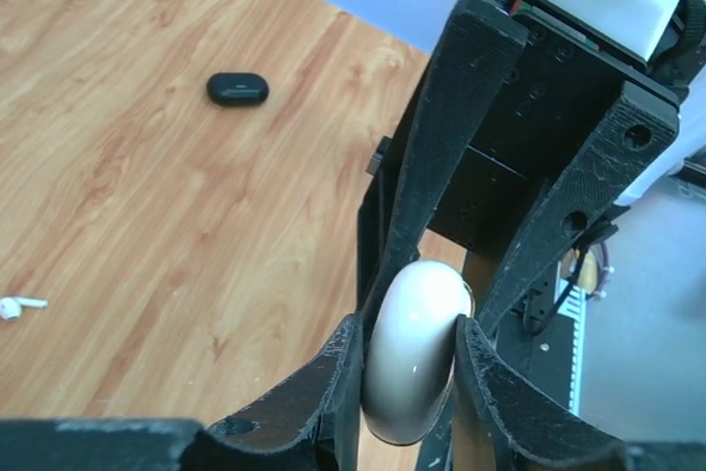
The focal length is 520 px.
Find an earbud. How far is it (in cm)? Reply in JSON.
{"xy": [11, 305], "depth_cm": 39.8}
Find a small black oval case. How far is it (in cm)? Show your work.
Pixel: (237, 89)
Edges: (207, 89), (268, 89)
Size in pixels = 268 − 207 = 61 px
Physical size ≈ 6.4 cm
Distance from the camera = focal length × physical size / size in pixels = 520 × 6.4 / 61 = 54.6 cm
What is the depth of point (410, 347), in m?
0.136
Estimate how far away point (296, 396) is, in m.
0.089
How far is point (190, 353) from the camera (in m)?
0.441
